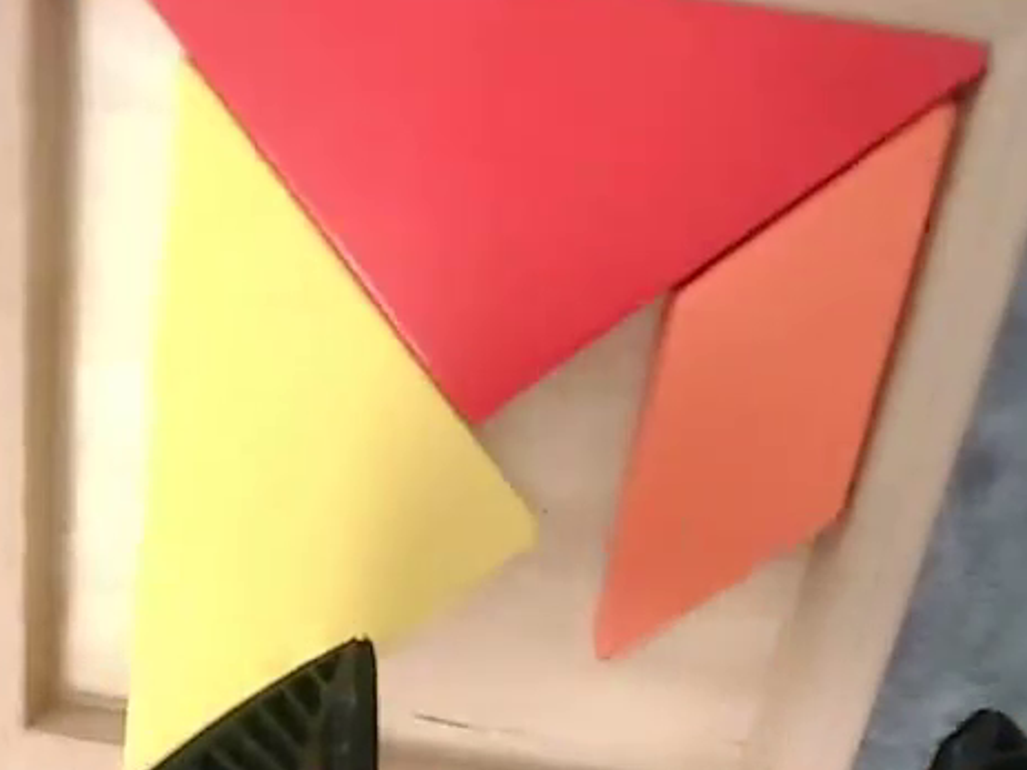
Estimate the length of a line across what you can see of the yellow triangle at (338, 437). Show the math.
True span ~ 4.3 cm
Edge pixels: (149, 424), (483, 448)
Span in pixels = sqrt((483 - 149)**2 + (448 - 424)**2) = 335 px
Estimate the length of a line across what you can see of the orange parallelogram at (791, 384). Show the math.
True span ~ 2.7 cm
Edge pixels: (659, 346), (874, 409)
Span in pixels = sqrt((874 - 659)**2 + (409 - 346)**2) = 224 px
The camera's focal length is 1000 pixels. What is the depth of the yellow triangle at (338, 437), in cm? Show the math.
Depth = focal length * true span / span in pixels = 1000 * 4.3 / 335 = 12.8 cm
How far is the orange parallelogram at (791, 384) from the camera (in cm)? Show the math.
Depth = focal length * true span / span in pixels = 1000 * 2.7 / 224 = 12.1 cm
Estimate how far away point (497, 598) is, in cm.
13.6
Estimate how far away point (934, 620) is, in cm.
13.7
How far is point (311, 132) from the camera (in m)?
0.11
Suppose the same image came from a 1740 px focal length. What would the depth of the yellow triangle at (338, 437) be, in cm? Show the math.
Depth = focal length * true span / span in pixels = 1740 * 4.3 / 335 = 22.3 cm
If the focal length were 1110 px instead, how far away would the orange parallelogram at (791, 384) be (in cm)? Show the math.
Depth = focal length * true span / span in pixels = 1110 * 2.7 / 224 = 13.4 cm
